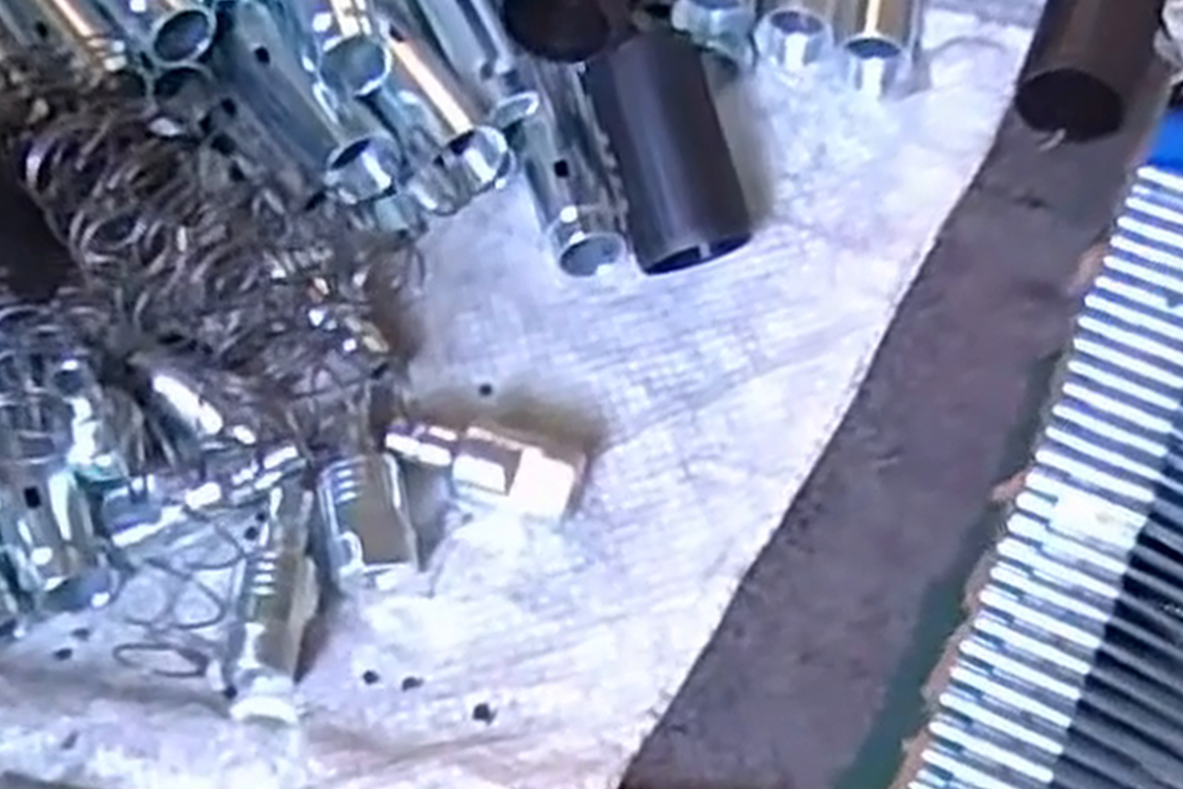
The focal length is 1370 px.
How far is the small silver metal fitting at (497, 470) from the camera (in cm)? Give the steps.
Edge pixels: (384, 440), (581, 489)
Actual size ≈ 5.4 cm
Size in pixels = √((581 − 384)² + (489 − 440)²) = 203 px
Depth = focal length × actual size ÷ size in pixels = 1370 × 5.4 ÷ 203 = 36.4 cm
